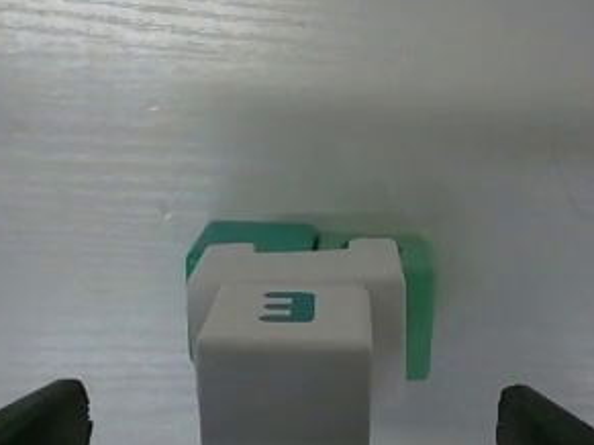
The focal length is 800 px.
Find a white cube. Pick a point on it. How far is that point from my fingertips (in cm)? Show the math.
Where the fingertips would meet: at (288, 403), depth: about 14.9 cm
White cube: at (282, 352), depth: about 13.5 cm
Ahead = object depth - fingertip depth = 13.5 - 14.9 = -1.4 cm
Right of the fingertips: about 0.0 cm
Down from the fingertips: about -1.0 cm
Total distance = sqrt(ahead^2 + right^2 + down^2) = sqrt((-1.4)^2 + 0.0^2 + (-1.0)^2) = 1.7 cm
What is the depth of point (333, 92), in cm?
20.5
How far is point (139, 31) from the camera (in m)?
0.202
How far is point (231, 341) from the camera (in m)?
0.136
